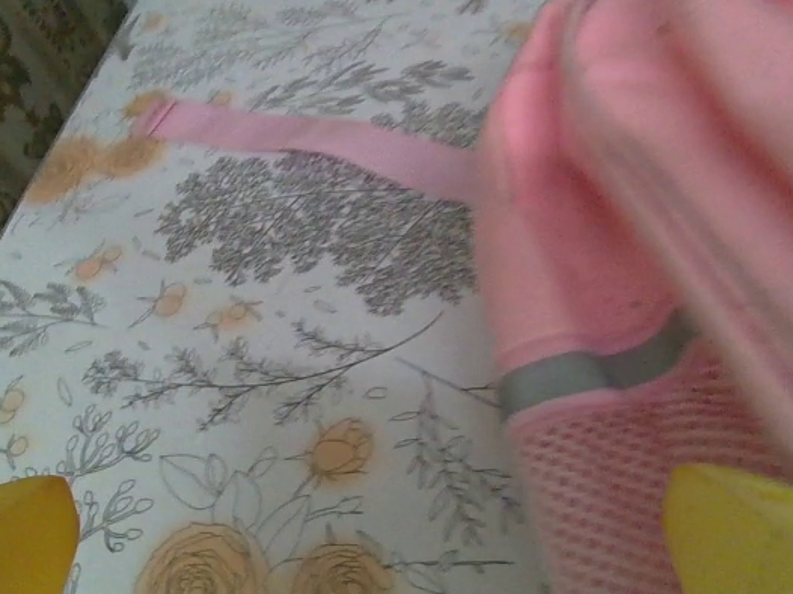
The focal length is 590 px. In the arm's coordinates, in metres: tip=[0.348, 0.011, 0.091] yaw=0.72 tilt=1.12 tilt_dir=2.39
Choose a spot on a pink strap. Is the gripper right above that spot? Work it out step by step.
Pink strap: pixel (303, 134)
Going straight down, the gripper lands at: (427, 589)
Error right in the picture ≈ -0.040 m
Error up in the picture ≈ 0.184 m
Picture right, in the arm's axes = (cos(yaw), sin(yaw)) = (cos(0.72), sin(0.72)) = (0.752, 0.659)
Picture up, in the arm's axes = (-sin(yaw), cos(yaw)) = (-0.659, 0.752)
Move = error right * picture right + error up * picture up = -0.040 * (0.752, 0.659) + 0.184 * (-0.659, 0.752) = (-0.151, 0.112) m
Target = tip + move = (0.348, 0.011) + (-0.151, 0.112) = (0.197, 0.123) m
Length of the move = sqrt((-0.151)^2 + 0.112^2) = 0.188 m
Lined up (within 0.02 m)? 0.188 >= 0.02, so no
